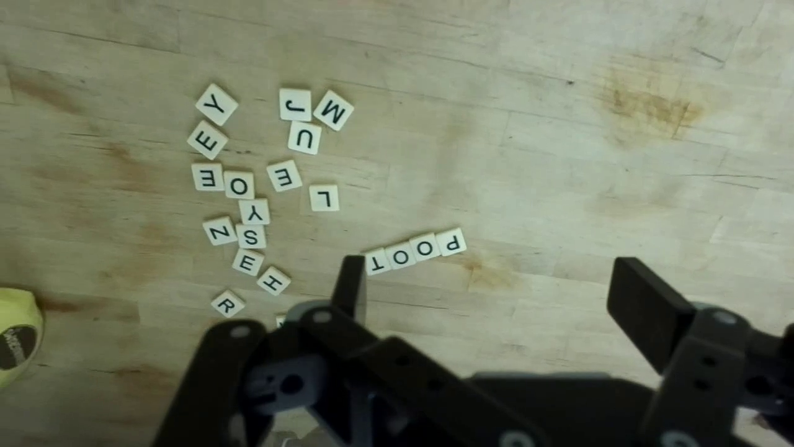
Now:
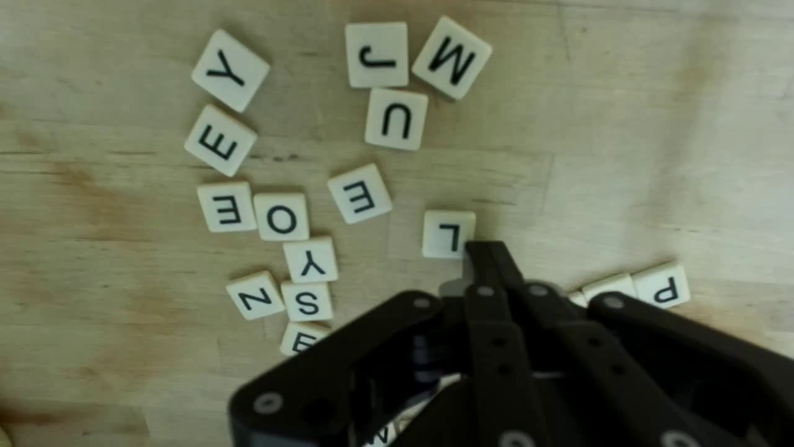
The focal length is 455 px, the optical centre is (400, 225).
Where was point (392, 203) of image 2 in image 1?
[302, 182]
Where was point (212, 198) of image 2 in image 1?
[199, 171]
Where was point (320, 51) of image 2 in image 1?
[265, 99]
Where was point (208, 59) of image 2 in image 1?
[205, 97]
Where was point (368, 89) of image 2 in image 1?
[290, 121]
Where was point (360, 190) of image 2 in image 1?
[284, 173]
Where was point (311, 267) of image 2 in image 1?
[254, 215]
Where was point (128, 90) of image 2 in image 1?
[157, 108]
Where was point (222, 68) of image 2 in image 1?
[212, 103]
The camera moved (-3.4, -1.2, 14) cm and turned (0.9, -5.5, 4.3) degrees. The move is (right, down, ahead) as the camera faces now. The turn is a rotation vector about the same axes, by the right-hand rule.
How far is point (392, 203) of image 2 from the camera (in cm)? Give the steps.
Same point in image 1: (302, 182)
Lens distortion: small
With the camera's turn undone = (302, 182) rotated by (-0.9, 5.5, -4.3) degrees = (344, 196)
Shift in x = 344 − 392 = -48 px
Pixels from centre = 344 − 400 = -56 px
Depth = (focal length × move right − pixels from centre × move ahead) / shift = (455 × (-3.4) − (-56) × 14) / (-48) = (-1547 − (-784)) / (-48) = -763 / (-48) = 15.9 cm
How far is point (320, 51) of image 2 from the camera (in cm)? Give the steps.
Same point in image 1: (265, 99)
Lens distortion: small
With the camera's turn undone = (265, 99) rotated by (-0.9, 5.5, -4.3) degrees = (303, 118)
Shift in y = 118 − 51 = 67 px
Pixels from centre = 118 − 225 = -107 px
Depth = (focal length × move down − pixels from centre × move ahead) / shift = (455 × (-1.2) − (-107) × 14) / 67 = (-546 − (-1498)) / 67 = 952 / 67 = 14.2 cm
